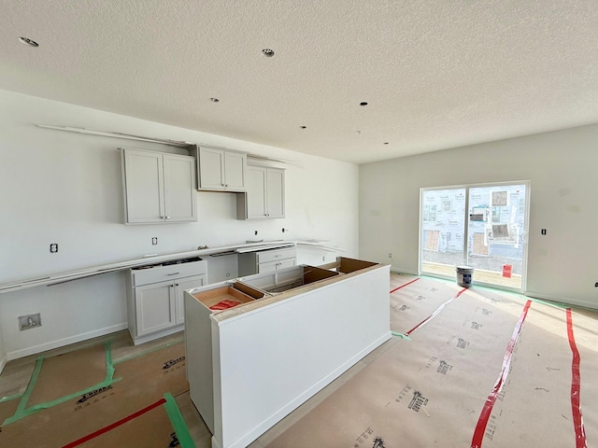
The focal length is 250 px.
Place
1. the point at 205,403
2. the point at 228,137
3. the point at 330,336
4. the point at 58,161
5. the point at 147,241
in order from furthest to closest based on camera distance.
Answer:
the point at 228,137 > the point at 147,241 > the point at 58,161 > the point at 330,336 > the point at 205,403

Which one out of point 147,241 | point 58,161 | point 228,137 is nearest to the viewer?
point 58,161

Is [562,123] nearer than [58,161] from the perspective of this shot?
No

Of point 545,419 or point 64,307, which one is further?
point 64,307

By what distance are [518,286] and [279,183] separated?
4.72 m

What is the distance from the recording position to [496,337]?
3055 mm

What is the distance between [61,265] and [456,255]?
653 centimetres

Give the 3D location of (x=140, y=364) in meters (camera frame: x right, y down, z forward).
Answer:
(-1.64, 1.46, 2.59)

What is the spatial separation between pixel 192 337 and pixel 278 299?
0.77 m

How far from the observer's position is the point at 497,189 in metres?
4.71

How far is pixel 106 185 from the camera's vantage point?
3.10m

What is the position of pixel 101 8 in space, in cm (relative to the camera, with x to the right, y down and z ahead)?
(-119, -129, 150)

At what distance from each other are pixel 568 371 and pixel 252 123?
4426 millimetres

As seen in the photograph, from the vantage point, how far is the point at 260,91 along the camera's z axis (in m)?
2.55

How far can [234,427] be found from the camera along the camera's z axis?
5.36 feet

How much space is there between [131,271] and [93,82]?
6.44 feet

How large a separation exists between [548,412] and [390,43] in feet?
10.1

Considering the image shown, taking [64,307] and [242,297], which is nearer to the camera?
[242,297]

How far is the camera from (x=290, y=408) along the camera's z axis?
1945 millimetres

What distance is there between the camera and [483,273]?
499cm

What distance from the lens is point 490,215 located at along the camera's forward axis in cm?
479

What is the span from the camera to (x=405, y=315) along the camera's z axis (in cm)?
369

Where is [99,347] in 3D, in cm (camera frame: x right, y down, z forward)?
(-231, 144, 290)
